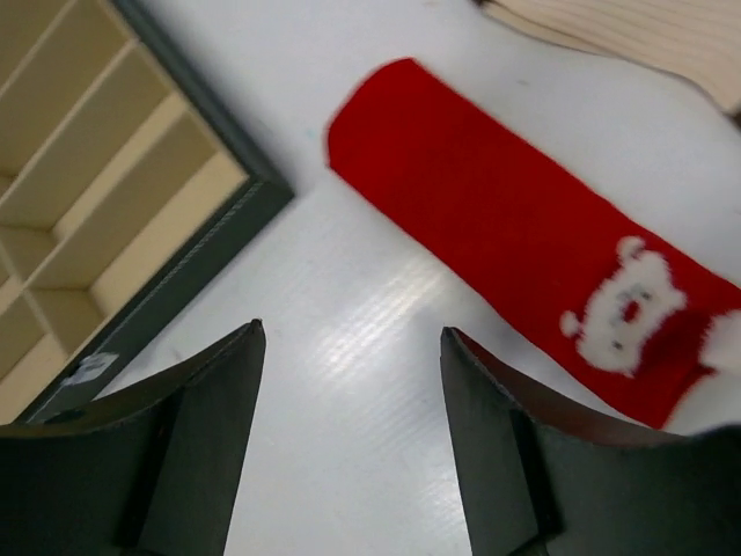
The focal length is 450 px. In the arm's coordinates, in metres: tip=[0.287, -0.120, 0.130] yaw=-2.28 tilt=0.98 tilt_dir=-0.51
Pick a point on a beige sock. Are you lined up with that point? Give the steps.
Beige sock: pixel (688, 39)
Going straight down, the gripper lands at: (418, 325)
Error right in the image ≈ 0.139 m
Error up in the image ≈ 0.145 m
Image right, in the arm's axes = (cos(yaw), sin(yaw)) = (cos(-2.28), sin(-2.28)) = (-0.651, -0.759)
Image up, in the arm's axes = (-sin(yaw), cos(yaw)) = (0.759, -0.651)
Move = error right * image right + error up * image up = 0.139 * (-0.651, -0.759) + 0.145 * (0.759, -0.651) = (0.020, -0.200) m
Target = tip + move = (0.287, -0.120) + (0.020, -0.200) = (0.307, -0.320) m
Length of the move = sqrt(0.020^2 + (-0.200)^2) = 0.201 m
Lined up (within 0.02 m)? 0.201 >= 0.02, so no
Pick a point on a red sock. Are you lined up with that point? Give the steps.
Red sock: pixel (639, 321)
Going straight down, the gripper lands at: (418, 325)
Error right in the image ≈ 0.112 m
Error up in the image ≈ 0.004 m
Image right, in the arm's axes = (cos(yaw), sin(yaw)) = (cos(-2.28), sin(-2.28)) = (-0.651, -0.759)
Image up, in the arm's axes = (-sin(yaw), cos(yaw)) = (0.759, -0.651)
Move = error right * image right + error up * image up = 0.112 * (-0.651, -0.759) + 0.004 * (0.759, -0.651) = (-0.070, -0.088) m
Target = tip + move = (0.287, -0.120) + (-0.070, -0.088) = (0.217, -0.208) m
Length of the move = sqrt((-0.070)^2 + (-0.088)^2) = 0.112 m
Lined up (within 0.02 m)? 0.112 >= 0.02, so no
